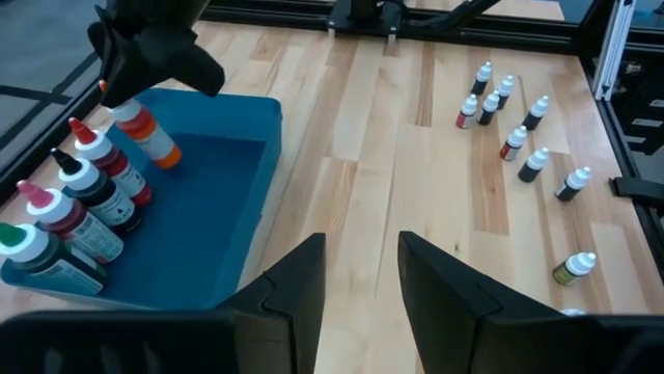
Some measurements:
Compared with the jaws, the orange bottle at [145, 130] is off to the left.
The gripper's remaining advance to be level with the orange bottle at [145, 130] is 26.3 centimeters.
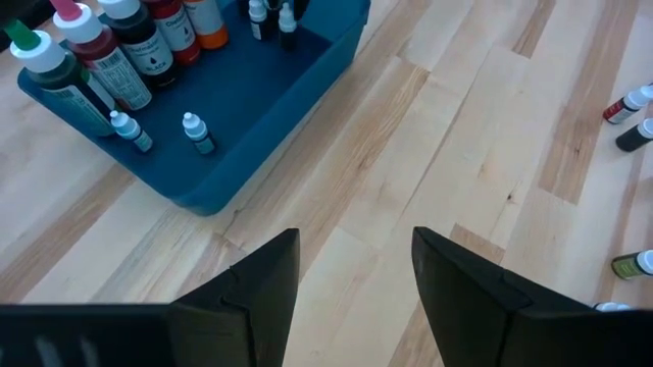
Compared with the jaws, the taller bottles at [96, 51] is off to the left.
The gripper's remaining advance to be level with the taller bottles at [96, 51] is 18.0 centimeters.
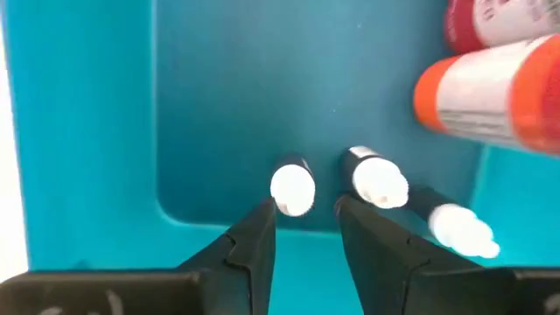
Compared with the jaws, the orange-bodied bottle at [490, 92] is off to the right.
